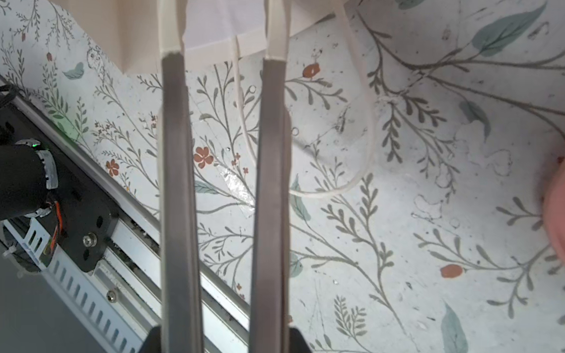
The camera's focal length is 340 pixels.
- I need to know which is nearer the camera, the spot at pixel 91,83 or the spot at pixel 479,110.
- The spot at pixel 479,110, it seems.
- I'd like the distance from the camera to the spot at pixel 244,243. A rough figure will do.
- Roughly 244 mm.
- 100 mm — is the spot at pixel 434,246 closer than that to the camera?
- No
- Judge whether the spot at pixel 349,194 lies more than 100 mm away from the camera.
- Yes
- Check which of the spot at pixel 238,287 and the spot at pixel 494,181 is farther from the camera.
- I'd go with the spot at pixel 238,287.
